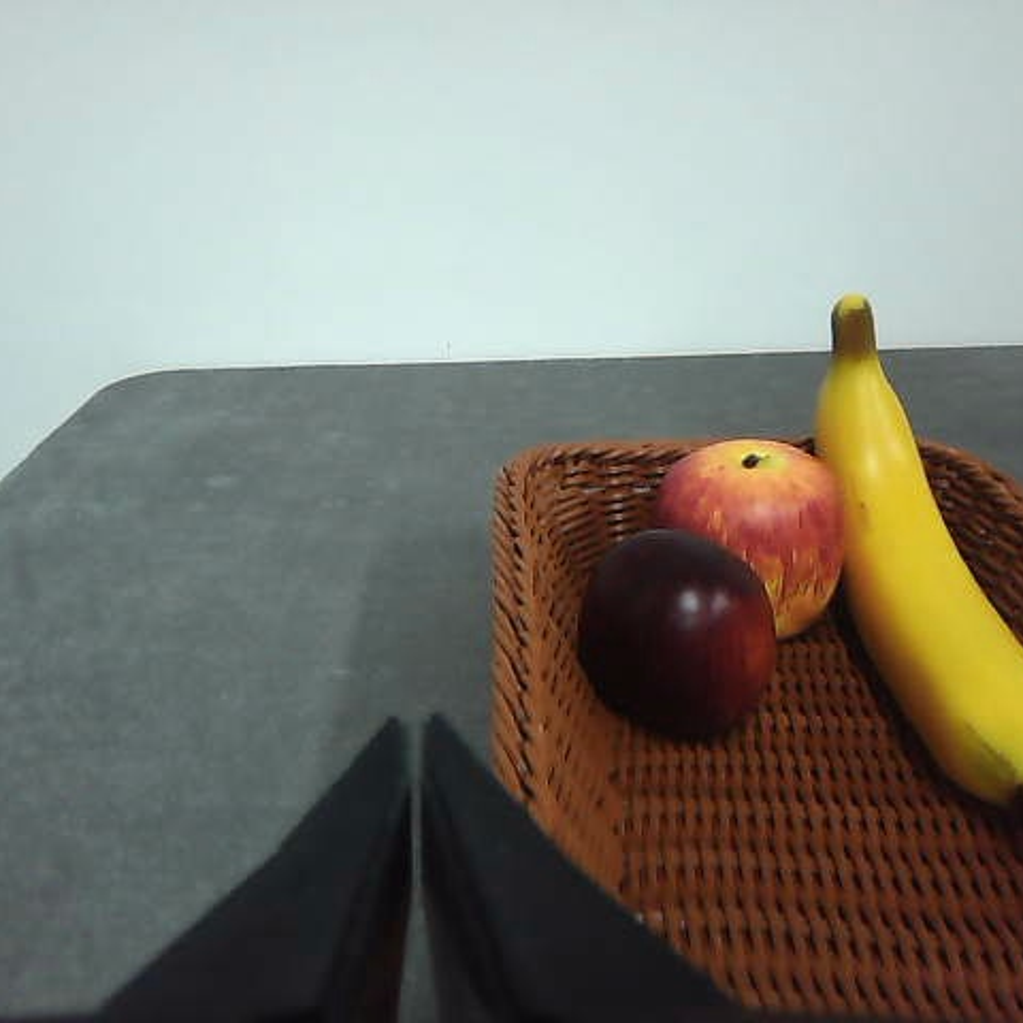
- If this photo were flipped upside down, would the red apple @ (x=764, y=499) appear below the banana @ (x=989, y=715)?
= yes
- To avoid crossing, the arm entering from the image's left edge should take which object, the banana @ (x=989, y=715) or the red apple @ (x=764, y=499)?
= the red apple
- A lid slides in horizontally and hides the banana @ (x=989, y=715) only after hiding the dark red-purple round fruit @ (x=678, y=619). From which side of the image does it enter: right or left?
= left
